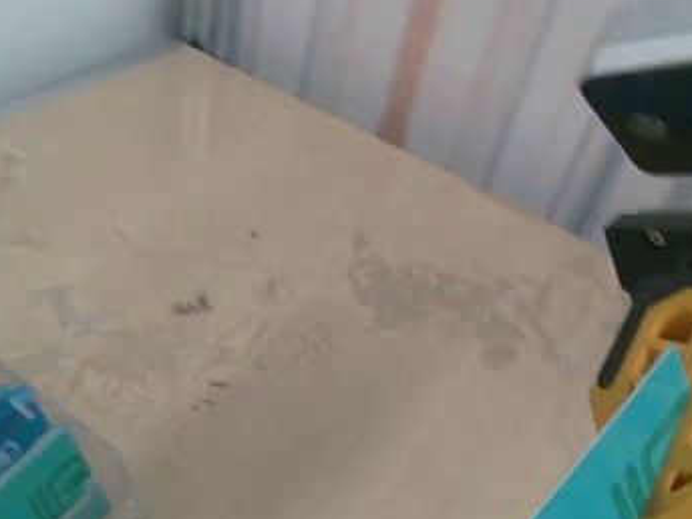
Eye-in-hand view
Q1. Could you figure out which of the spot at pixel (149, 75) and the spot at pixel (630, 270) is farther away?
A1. spot at pixel (149, 75)

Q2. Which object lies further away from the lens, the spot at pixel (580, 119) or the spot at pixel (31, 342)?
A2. spot at pixel (580, 119)

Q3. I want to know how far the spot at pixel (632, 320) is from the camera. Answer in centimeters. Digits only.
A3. 20.9

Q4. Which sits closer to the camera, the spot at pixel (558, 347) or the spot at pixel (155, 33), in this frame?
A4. spot at pixel (558, 347)

